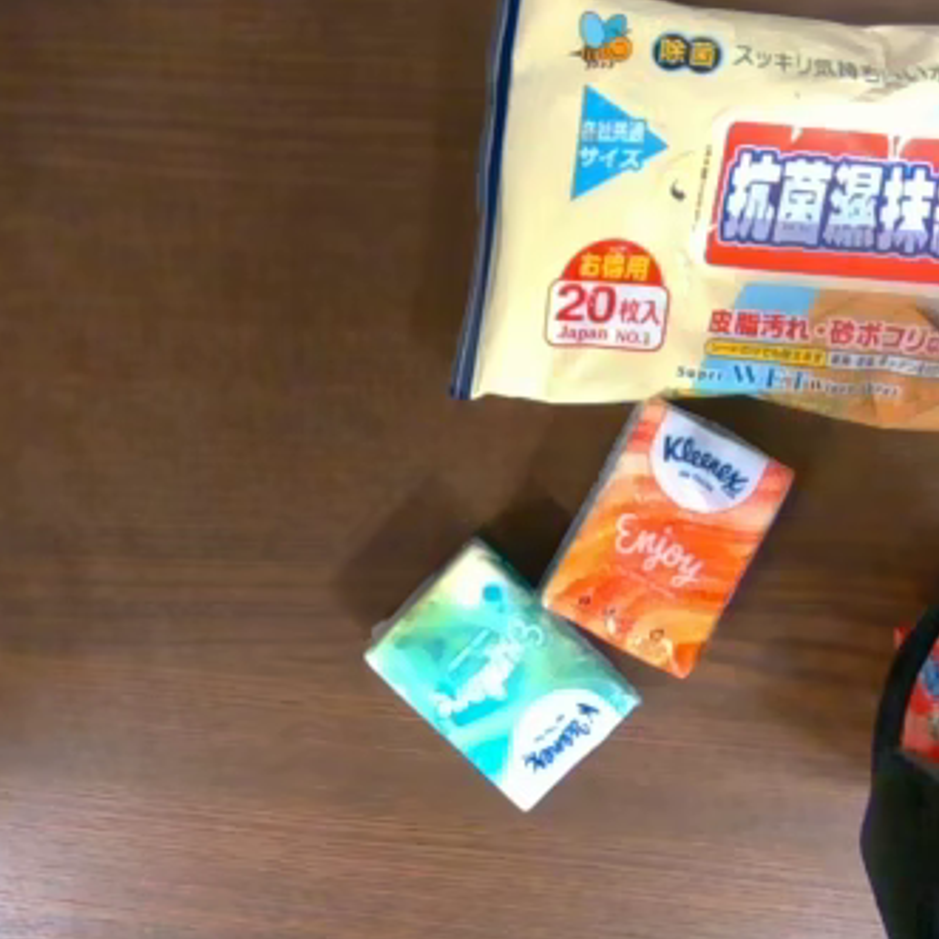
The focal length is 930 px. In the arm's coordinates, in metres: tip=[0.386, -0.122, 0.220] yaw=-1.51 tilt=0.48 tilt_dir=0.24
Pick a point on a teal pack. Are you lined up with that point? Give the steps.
Teal pack: pixel (489, 665)
Spot straight below the gripper: (474, 595)
Offset right in the image ≈ 0.006 m
Offset up in the image ≈ -0.022 m
Image right, in the arm's axes = (cos(yaw), sin(yaw)) = (cos(-1.51), sin(-1.51)) = (0.061, -0.998)
Image up, in the arm's axes = (-sin(yaw), cos(yaw)) = (0.998, 0.061)
Move = offset right × image right + offset up × image up = 0.006 × (0.061, -0.998) + (-0.022) × (0.998, 0.061) = (-0.022, -0.007) m
Goal = tip + move = (0.386, -0.122) + (-0.022, -0.007) = (0.364, -0.129) m
Distance to move = √((-0.022)² + (-0.007)²) = 0.023 m
Lined up (within 0.02 m)? 0.023 ≥ 0.02, so no
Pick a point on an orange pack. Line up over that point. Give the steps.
Orange pack: pixel (679, 512)
Spot straight below the gripper: (474, 595)
Offset right in the image ≈ 0.065 m
Offset up in the image ≈ 0.027 m
Image right, in the arm's axes = (cos(yaw), sin(yaw)) = (cos(-1.51), sin(-1.51)) = (0.061, -0.998)
Image up, in the arm's axes = (-sin(yaw), cos(yaw)) = (0.998, 0.061)
Move = offset right × image right + offset up × image up = 0.065 × (0.061, -0.998) + 0.027 × (0.998, 0.061) = (0.031, -0.063) m
Goal = tip + move = (0.386, -0.122) + (0.031, -0.063) = (0.417, -0.185) m
Distance to move = √(0.031² + (-0.063)²) = 0.070 m
Lined up already (within 0.02 m)? 0.070 ≥ 0.02, so no
